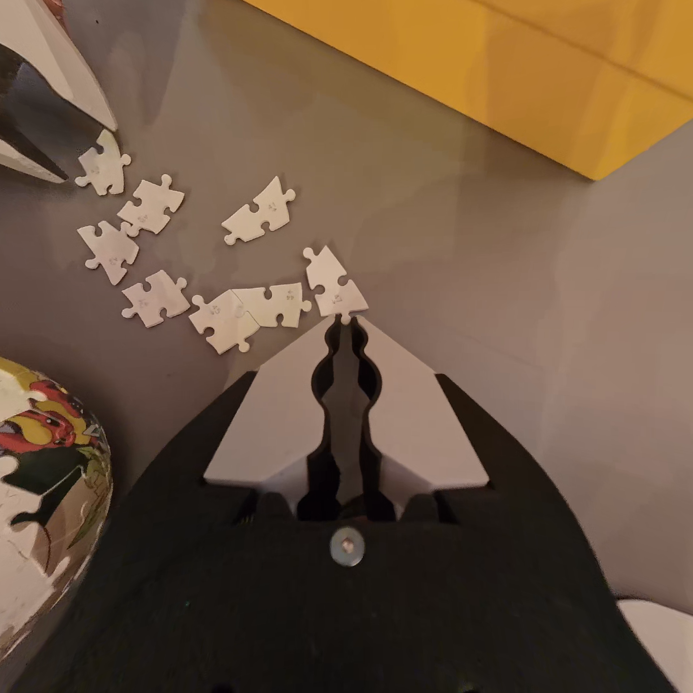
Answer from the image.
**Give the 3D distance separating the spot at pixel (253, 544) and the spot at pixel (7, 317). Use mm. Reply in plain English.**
The estimated distance from the spot at pixel (7, 317) to the spot at pixel (253, 544) is 228 millimeters.

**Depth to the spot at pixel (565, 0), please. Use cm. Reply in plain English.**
From the lens, the spot at pixel (565, 0) is about 9.4 centimeters away.

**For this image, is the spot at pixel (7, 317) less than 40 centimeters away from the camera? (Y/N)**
Y

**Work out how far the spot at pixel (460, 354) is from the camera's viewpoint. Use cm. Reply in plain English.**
In camera coordinates, the spot at pixel (460, 354) has a depth of 14.8 centimeters.

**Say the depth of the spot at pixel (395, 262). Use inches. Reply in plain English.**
In camera coordinates, the spot at pixel (395, 262) has a depth of 6.1 inches.

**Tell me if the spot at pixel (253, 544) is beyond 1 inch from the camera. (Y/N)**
Y

